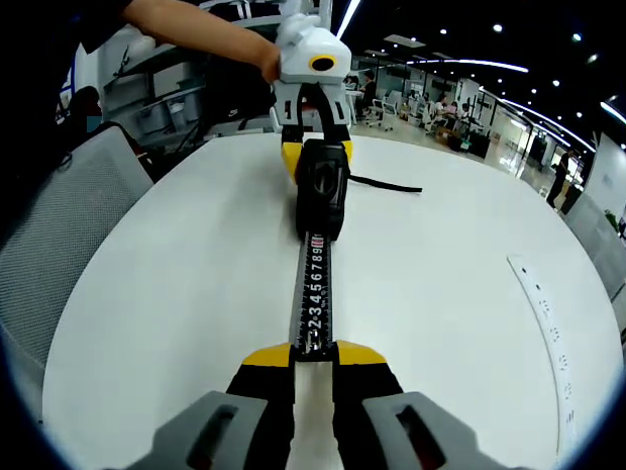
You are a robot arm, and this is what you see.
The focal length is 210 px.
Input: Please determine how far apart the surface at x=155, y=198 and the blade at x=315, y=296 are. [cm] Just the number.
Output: 31.1
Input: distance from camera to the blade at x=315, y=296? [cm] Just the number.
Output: 14.7
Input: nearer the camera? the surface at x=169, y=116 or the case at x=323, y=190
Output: case at x=323, y=190
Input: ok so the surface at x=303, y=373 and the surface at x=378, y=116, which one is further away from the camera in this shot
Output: surface at x=378, y=116
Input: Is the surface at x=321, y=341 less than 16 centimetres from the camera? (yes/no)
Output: Yes
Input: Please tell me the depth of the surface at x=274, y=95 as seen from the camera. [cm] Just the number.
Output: 20.8
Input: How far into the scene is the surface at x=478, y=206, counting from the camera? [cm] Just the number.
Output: 29.5
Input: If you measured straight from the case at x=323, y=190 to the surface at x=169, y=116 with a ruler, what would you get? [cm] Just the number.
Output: 159.7
